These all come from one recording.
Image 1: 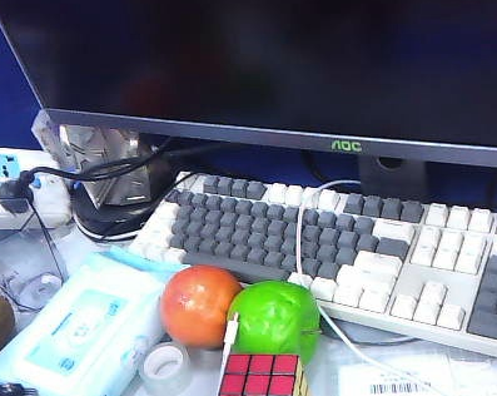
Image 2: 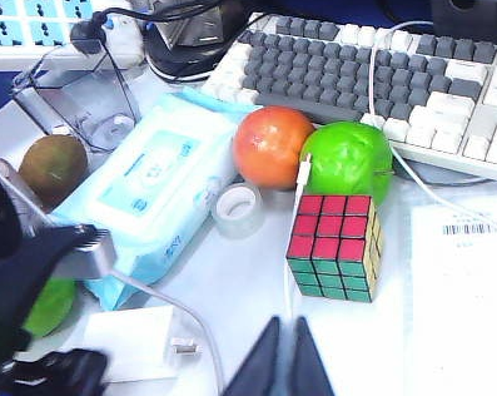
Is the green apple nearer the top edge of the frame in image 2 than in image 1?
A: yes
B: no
A
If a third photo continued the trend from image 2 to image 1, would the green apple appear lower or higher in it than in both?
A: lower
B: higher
A
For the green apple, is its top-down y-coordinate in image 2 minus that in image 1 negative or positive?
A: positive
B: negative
B
